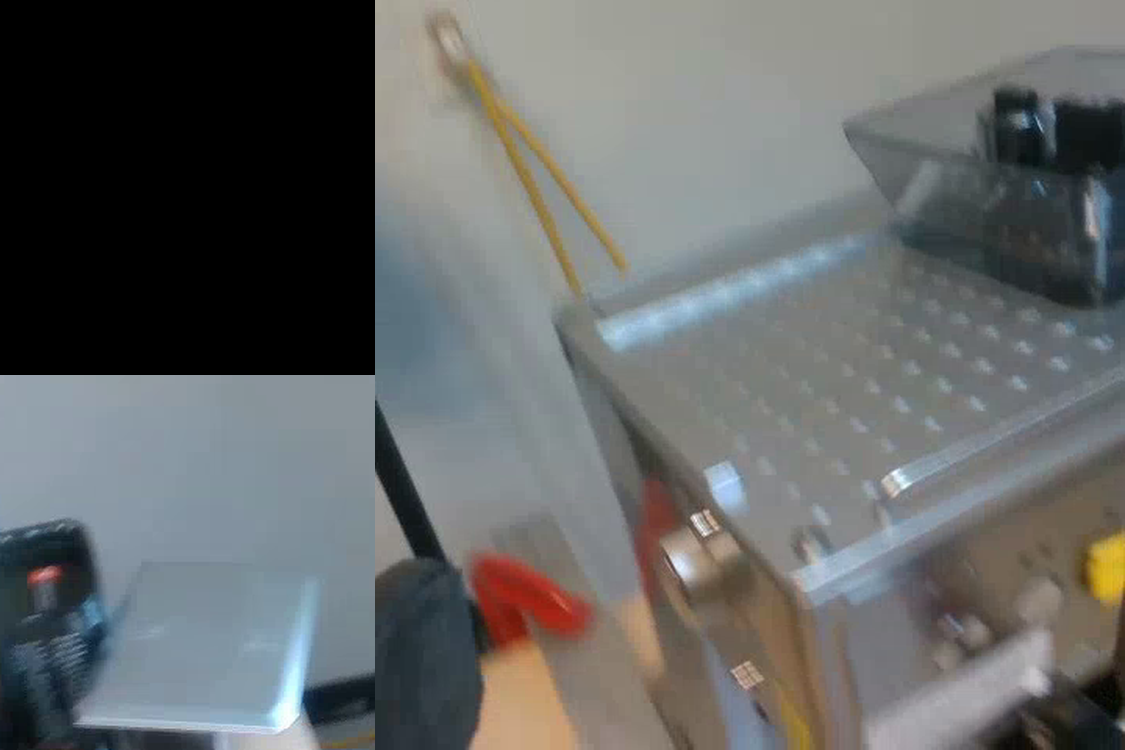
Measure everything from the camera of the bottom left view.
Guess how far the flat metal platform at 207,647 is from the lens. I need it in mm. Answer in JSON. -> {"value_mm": 609}
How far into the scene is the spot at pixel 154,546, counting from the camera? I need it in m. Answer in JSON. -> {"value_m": 1.205}
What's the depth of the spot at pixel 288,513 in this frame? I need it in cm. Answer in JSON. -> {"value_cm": 123.5}
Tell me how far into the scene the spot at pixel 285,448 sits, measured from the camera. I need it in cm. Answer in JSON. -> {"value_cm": 117.1}
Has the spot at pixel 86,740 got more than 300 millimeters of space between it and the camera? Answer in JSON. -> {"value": true}
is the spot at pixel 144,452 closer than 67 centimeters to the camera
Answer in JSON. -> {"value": false}
